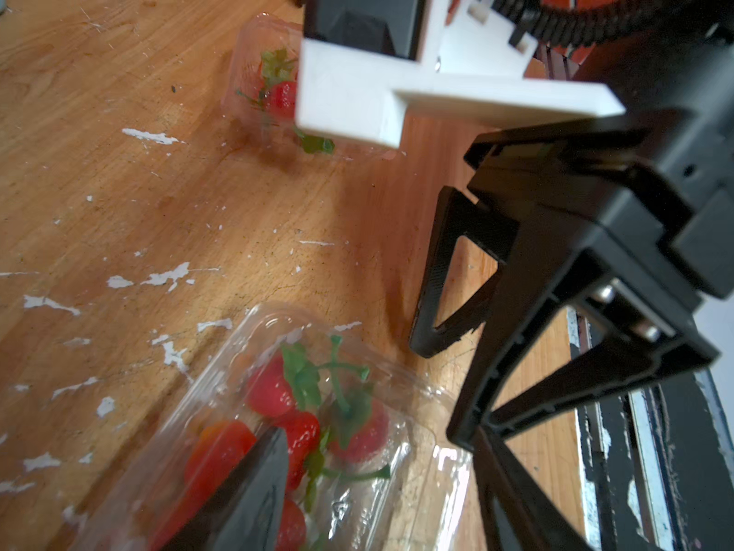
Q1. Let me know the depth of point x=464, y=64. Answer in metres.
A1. Approximately 0.087 metres.

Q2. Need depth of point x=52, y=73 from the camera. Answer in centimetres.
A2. Approximately 18.8 centimetres.

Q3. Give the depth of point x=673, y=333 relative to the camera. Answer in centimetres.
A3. Approximately 8.6 centimetres.

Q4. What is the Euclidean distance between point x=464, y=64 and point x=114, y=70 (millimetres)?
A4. Approximately 233 millimetres.

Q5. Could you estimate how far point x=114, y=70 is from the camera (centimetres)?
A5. Approximately 20.3 centimetres.

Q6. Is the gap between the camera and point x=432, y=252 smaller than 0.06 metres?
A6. No.

